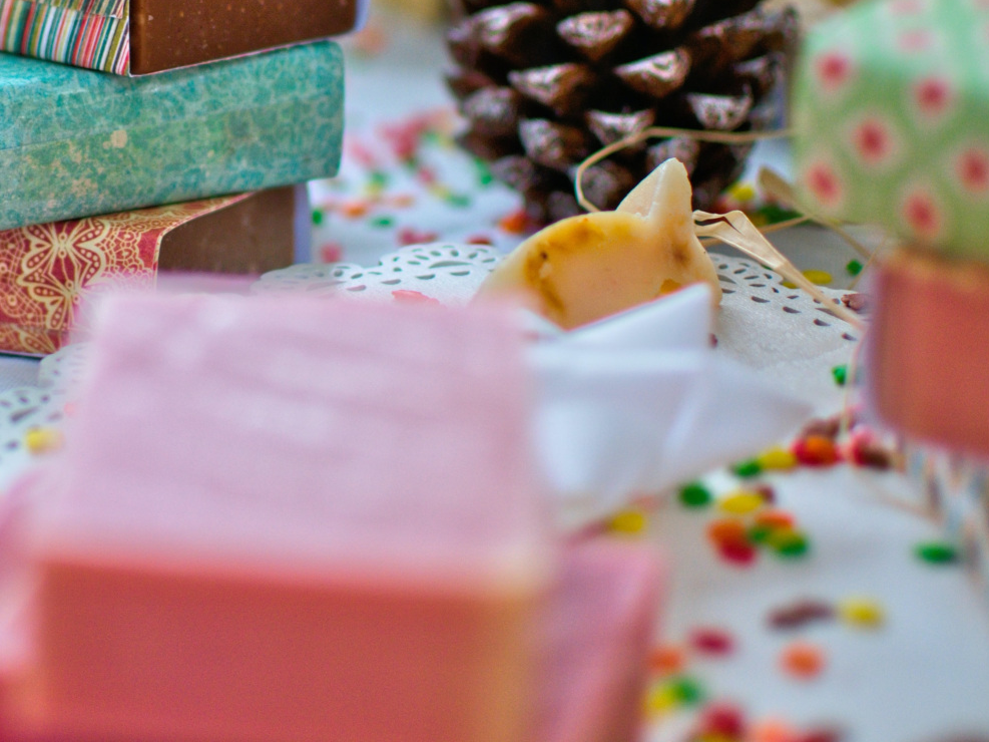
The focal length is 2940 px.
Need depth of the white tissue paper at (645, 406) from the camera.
39.9 cm
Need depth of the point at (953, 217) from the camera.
37.6 cm
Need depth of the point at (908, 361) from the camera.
38.3 cm
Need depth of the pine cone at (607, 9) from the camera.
49.0 cm
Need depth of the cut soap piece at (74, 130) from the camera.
46.5 cm
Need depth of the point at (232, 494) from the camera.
34.9 cm
